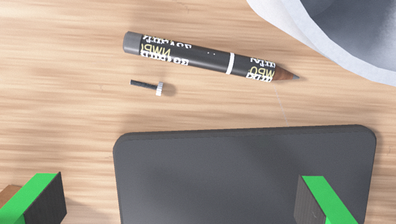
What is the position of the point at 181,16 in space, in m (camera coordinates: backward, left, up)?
(-0.150, 0.008, 0.047)

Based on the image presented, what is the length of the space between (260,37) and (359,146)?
0.080 meters

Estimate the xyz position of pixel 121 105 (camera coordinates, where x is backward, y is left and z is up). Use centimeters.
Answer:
(-16.2, 4.1, 0.3)

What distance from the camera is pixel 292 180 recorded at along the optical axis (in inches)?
6.63

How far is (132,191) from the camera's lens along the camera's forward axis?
16.7cm

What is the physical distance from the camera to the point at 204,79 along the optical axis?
0.522 feet

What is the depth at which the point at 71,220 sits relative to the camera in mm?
181

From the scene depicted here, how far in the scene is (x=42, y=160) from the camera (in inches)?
6.66

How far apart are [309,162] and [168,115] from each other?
3.20 inches

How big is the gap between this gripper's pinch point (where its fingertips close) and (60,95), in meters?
0.084

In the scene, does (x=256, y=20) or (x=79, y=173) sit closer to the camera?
(x=256, y=20)

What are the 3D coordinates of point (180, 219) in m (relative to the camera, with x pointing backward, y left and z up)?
(-0.173, 0.010, -0.061)

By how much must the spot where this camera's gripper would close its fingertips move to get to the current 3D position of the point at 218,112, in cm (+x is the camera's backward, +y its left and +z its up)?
(-3.7, -1.9, 3.5)

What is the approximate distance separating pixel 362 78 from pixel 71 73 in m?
0.153

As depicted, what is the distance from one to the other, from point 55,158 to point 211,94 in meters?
0.094

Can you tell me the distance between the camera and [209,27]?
0.151 m

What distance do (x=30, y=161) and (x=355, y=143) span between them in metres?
0.179

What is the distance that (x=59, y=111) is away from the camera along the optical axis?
162mm

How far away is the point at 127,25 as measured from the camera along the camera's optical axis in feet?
0.492

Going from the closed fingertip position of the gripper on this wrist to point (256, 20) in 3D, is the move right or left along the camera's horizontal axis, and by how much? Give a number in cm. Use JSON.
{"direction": "right", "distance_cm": 3.7}

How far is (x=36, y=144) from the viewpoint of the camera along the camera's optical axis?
0.166m

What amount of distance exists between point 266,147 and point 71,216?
0.397 ft
